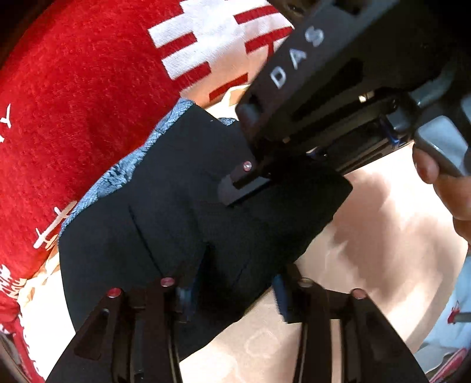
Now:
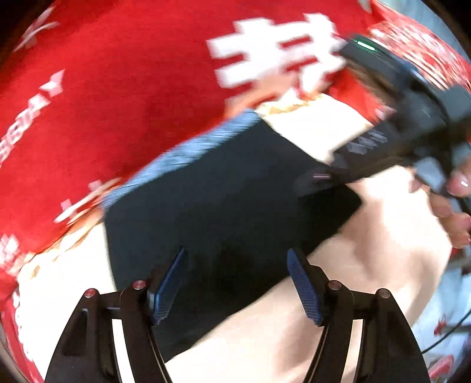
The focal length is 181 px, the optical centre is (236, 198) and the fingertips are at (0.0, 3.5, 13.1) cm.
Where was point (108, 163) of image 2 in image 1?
[63, 185]
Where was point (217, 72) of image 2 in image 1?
[161, 63]
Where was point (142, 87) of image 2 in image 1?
[85, 98]
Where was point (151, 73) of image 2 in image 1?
[92, 80]
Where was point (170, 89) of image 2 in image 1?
[112, 94]
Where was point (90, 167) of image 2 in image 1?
[49, 192]
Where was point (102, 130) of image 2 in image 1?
[51, 154]
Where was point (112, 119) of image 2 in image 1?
[58, 141]
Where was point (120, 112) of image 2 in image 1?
[66, 131]
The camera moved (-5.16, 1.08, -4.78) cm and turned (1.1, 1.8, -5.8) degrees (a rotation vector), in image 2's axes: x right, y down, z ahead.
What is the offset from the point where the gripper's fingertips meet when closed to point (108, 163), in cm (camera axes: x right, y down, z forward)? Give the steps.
Match in image 1: (63, 185)
Lens distortion: too large to triangulate
Depth ≈ 19.4 cm
Right of the camera ≈ -17.2 cm
Down from the camera ≈ -4.8 cm
From the fingertips = (right, down, depth) − fingertips = (-17.2, -4.8, 19.4) − (0.0, 3.5, 13.1) = (-17.2, -8.3, 6.3) cm
Between the fingers? no
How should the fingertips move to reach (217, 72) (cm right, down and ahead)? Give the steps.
Match in image 1: (161, 63)
Lens distortion: too large to triangulate
Depth ≈ 19.8 cm
Right of the camera ≈ -2.5 cm
Down from the camera ≈ -16.8 cm
From the fingertips = (right, down, depth) − fingertips = (-2.5, -16.8, 19.8) − (0.0, 3.5, 13.1) = (-2.5, -20.3, 6.7) cm
Between the fingers? no
